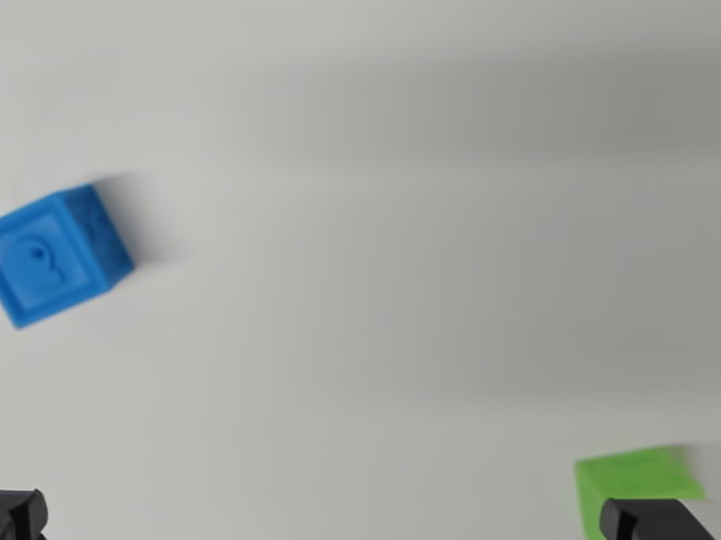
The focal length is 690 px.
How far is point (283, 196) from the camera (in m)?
0.390
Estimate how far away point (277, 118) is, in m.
0.378
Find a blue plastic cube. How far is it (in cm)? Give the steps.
Pixel: (55, 253)
Endpoints: (27, 205), (73, 304)
Apparent span = sqrt((73 - 27)^2 + (304 - 205)^2) = 109 px
Actual span ≈ 5.3 cm
Depth = focal length * actual span / apparent span = 690 * 5.3 / 109 = 33.6 cm
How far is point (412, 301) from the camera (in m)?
0.405
